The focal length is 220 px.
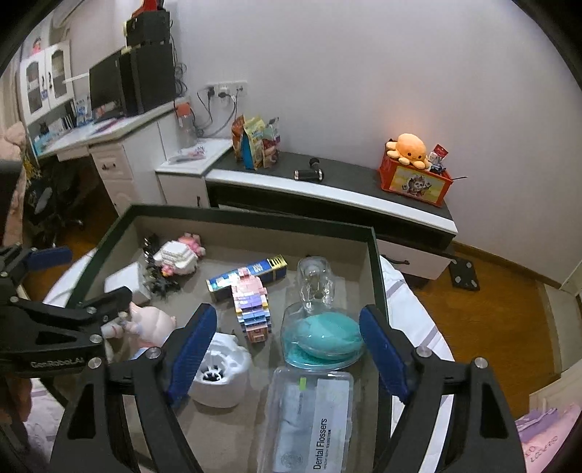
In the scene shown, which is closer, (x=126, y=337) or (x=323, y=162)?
(x=126, y=337)

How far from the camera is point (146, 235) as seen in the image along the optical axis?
0.791ft

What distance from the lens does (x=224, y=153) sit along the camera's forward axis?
1067mm

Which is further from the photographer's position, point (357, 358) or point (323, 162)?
point (323, 162)

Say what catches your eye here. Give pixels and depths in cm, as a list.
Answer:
- flosser box [309,418]: 11.6 cm
- tray [377,262]: 18.1 cm

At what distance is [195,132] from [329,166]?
31.55 inches

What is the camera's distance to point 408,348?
74 millimetres

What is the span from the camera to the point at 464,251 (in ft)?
3.984

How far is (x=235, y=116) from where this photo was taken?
3.366 ft

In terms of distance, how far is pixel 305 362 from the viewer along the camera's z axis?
0.477 ft

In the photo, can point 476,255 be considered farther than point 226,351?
Yes

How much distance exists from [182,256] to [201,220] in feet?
0.146

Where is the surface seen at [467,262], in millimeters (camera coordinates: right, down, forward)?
(1221, 89, 1154)

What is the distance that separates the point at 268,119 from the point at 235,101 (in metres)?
0.208

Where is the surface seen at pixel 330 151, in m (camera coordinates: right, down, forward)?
(0.224, -0.507, 1.065)

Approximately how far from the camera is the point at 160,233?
23.9 centimetres

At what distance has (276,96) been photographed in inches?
35.71

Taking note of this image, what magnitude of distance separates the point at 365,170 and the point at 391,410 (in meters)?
1.111
